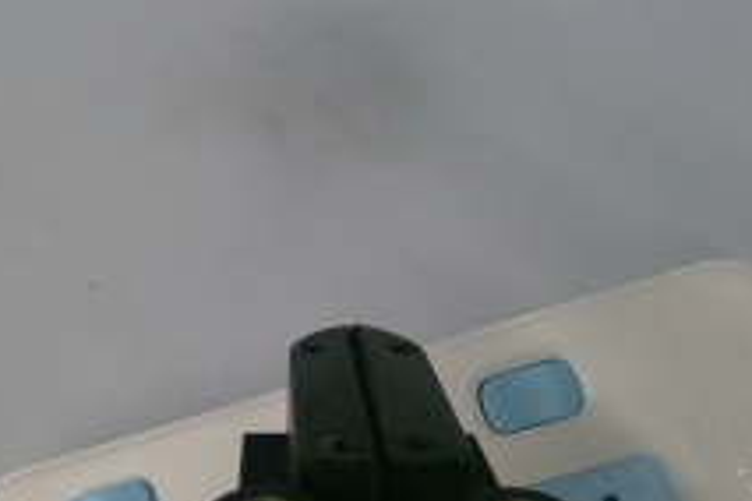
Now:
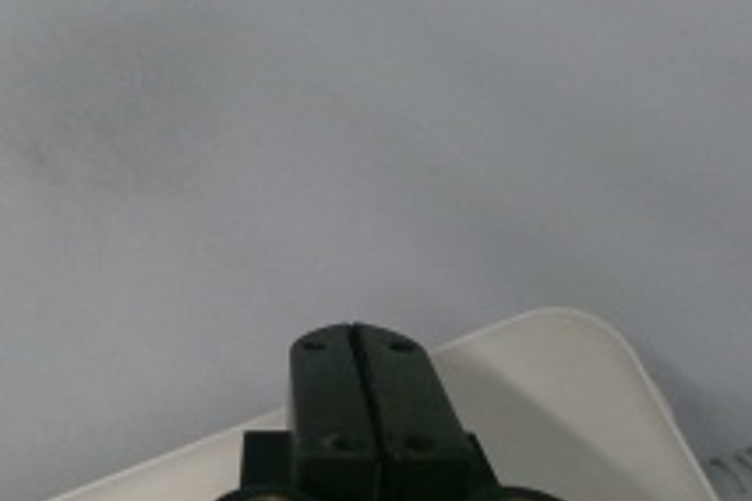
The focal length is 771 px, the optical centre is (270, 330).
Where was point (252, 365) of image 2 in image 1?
[452, 300]
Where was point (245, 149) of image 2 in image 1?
[449, 127]
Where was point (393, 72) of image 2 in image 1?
[580, 68]
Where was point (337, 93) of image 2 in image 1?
[530, 84]
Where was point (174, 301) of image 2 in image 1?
[387, 246]
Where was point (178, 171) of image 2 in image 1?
[391, 141]
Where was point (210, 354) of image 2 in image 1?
[416, 289]
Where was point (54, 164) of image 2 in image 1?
[286, 131]
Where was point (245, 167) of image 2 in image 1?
[449, 141]
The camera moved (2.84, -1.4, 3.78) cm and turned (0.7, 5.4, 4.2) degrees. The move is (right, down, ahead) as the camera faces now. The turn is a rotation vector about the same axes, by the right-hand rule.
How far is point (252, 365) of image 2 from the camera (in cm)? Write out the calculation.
Same point in image 1: (452, 300)
Lens distortion: small
Corrected for the turn = (452, 300) rotated by (-0.7, -5.4, -4.2) degrees = (374, 299)
Shift in x = 374 - 252 = 122 px
Pixels from centre = 374 - 270 = 104 px
Depth = (focal length * move right - pixels from centre * move ahead) / shift = (771 * 2.84 - 104 * 3.78) / 122 = (2189.64 - 393.12) / 122 = 1796.52 / 122 = 14.7 cm
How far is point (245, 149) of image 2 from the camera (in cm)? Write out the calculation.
Same point in image 1: (449, 127)
Lens distortion: small
Corrected for the turn = (449, 127) rotated by (-0.7, -5.4, -4.2) degrees = (359, 131)
Shift in x = 359 - 245 = 114 px
Pixels from centre = 359 - 270 = 89 px
Depth = (focal length * move right - pixels from centre * move ahead) / shift = (771 * 2.84 - 89 * 3.78) / 114 = (2189.64 - 336.42) / 114 = 1853.22 / 114 = 16.3 cm
